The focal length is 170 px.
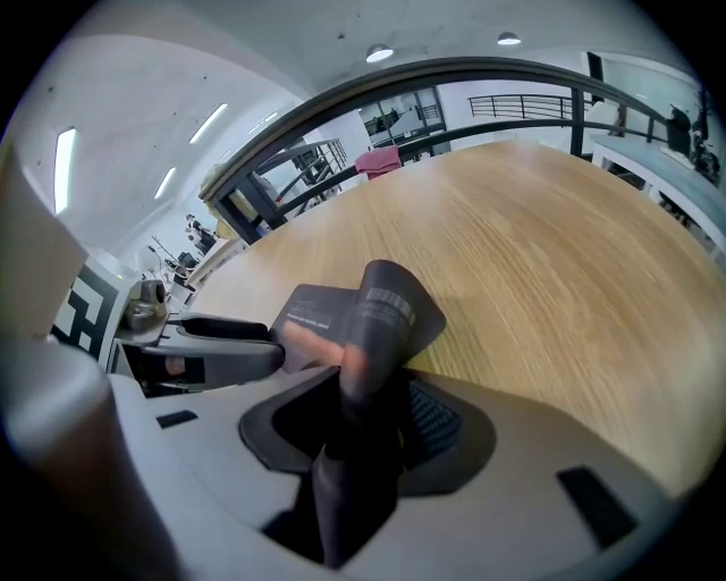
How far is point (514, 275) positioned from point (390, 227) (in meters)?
0.158

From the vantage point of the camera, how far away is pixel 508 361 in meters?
0.084

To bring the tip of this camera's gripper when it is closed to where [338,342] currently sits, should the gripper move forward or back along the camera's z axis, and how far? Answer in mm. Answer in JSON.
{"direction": "forward", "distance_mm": 36}

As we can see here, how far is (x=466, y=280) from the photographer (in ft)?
0.433

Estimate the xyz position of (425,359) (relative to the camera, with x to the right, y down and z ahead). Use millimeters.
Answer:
(41, 53, 113)

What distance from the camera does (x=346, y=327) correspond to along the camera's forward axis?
14.9 centimetres

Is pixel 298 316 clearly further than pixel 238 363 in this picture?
Yes

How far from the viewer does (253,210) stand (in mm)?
618

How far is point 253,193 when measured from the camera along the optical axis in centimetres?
47.3

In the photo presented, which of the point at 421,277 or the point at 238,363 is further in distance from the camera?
the point at 421,277

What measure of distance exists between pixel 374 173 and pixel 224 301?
52.6 cm

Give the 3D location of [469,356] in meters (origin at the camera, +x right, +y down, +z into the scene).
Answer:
(0.066, 0.047, 0.098)

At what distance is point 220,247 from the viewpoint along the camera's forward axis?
88.1 cm

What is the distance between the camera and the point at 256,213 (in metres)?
0.639

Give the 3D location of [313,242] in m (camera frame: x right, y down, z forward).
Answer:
(-0.097, -0.077, 0.291)

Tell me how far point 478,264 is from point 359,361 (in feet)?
0.421

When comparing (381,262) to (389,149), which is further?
(389,149)

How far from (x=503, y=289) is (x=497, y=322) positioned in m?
0.030

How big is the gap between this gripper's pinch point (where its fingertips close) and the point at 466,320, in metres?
0.084

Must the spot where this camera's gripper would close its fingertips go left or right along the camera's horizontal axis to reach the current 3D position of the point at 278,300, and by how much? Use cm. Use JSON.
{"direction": "left", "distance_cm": 12.0}

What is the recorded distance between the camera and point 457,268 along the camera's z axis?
0.470 ft

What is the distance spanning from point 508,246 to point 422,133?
297.42 inches

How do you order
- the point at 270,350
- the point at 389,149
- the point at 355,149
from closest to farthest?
1. the point at 270,350
2. the point at 389,149
3. the point at 355,149

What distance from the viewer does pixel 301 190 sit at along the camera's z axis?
1321 mm

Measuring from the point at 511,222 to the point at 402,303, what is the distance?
161 mm

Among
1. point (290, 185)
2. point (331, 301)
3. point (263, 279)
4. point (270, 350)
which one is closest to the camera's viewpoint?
point (270, 350)

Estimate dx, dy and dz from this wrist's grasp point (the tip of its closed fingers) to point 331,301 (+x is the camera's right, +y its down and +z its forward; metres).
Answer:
(-0.032, -0.036, 0.071)
